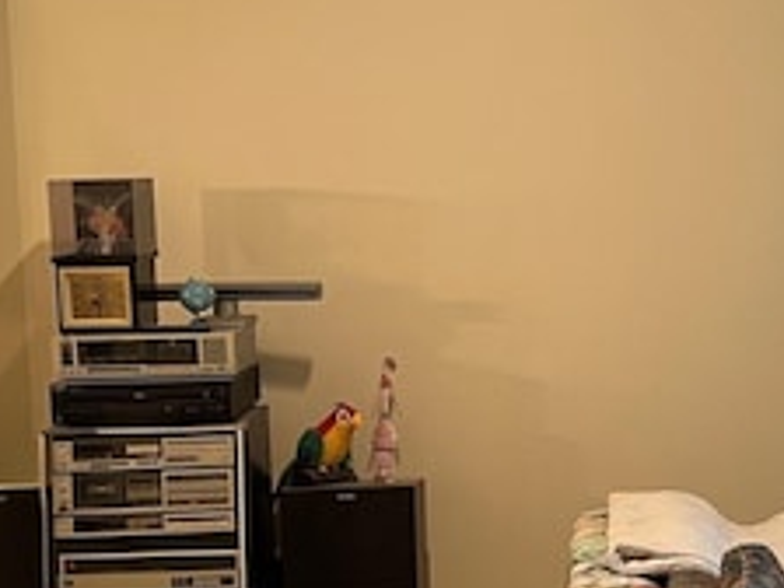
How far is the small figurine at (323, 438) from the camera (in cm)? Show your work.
Endpoints: (338, 402), (338, 480)
Actual size ≈ 18.6 cm
Apparent size = 480 - 402 = 78 px
Focal length ≈ 1630 px
Depth = focal length × actual size / apparent size = 1630 × 18.6 / 78 = 388.7 cm
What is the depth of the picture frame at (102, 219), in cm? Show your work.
Endpoints: (48, 217), (156, 217)
Actual size ≈ 24.7 cm
Apparent size = 156 - 48 = 108 px
Depth = focal length × actual size / apparent size = 1630 × 24.7 / 108 = 372.8 cm
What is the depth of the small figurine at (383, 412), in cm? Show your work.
Endpoints: (384, 356), (383, 484)
Actual size ≈ 30.7 cm
Apparent size = √((384 - 383)² + (484 - 356)²) = 128 px
Depth = focal length × actual size / apparent size = 1630 × 30.7 / 128 = 390.9 cm
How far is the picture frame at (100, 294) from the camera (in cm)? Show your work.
Endpoints: (57, 298), (135, 298)
Actual size ≈ 17.7 cm
Apparent size = 135 - 57 = 78 px
Depth = focal length × actual size / apparent size = 1630 × 17.7 / 78 = 369.9 cm
